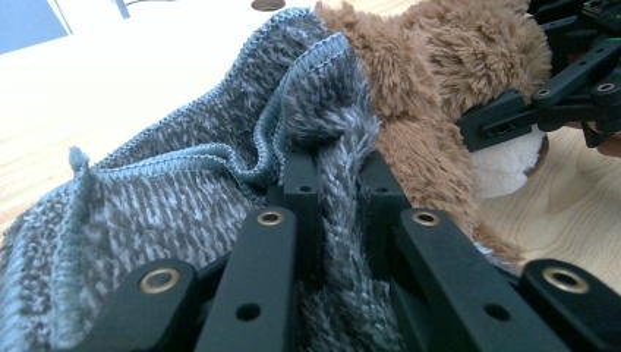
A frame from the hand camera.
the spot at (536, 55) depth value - 0.18 m.
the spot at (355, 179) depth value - 0.09 m.
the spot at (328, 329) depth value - 0.08 m.
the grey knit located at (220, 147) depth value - 0.13 m.
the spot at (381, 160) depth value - 0.10 m.
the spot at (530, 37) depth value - 0.18 m.
